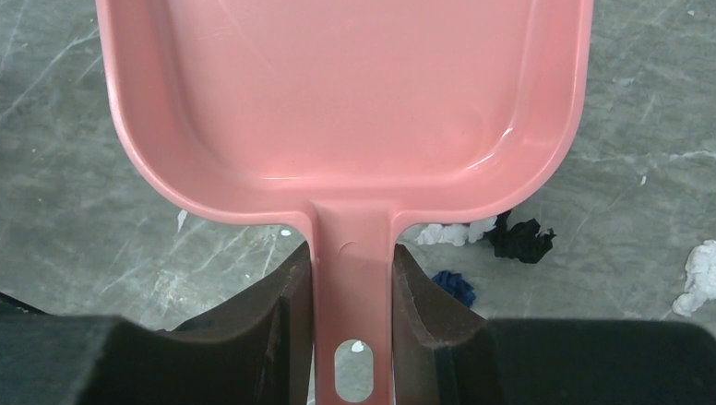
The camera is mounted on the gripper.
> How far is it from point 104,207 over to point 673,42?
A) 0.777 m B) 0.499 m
B
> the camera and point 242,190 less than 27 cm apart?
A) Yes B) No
A
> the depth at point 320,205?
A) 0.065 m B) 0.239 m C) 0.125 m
C
